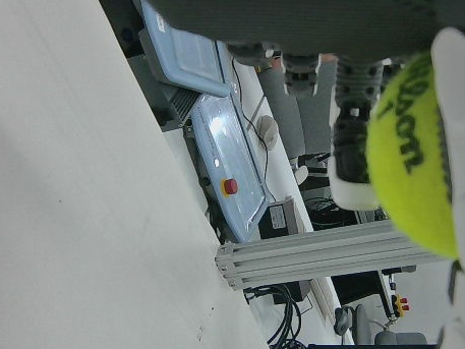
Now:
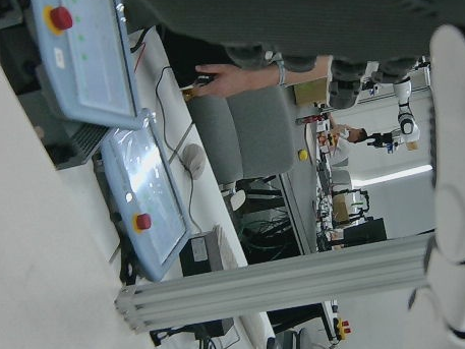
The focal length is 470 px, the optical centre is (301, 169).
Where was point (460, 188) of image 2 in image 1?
moved
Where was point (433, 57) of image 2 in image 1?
on the gripper
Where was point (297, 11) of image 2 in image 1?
on the gripper
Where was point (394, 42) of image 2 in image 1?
on the gripper
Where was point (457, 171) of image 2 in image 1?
moved
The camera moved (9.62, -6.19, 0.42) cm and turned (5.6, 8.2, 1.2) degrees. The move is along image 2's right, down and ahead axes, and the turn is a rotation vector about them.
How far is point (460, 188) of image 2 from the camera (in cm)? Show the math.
Match in image 1: it moved, so can't triangulate
Depth by eye ~ 14.0 cm
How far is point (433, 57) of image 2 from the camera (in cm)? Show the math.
Match in image 1: it moves with the camera, so can't triangulate
Depth by eye ~ 9.8 cm
